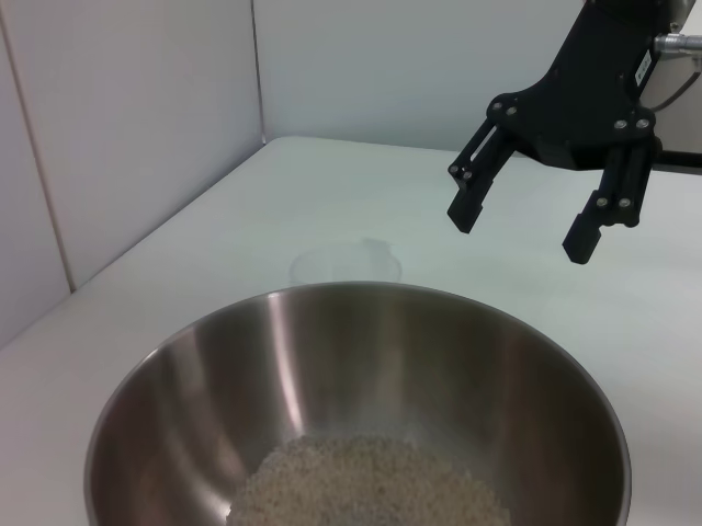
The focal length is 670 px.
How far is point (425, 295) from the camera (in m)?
0.37
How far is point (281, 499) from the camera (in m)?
0.36
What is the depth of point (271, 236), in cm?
62.9
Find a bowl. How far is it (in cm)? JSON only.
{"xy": [432, 369], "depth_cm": 37.8}
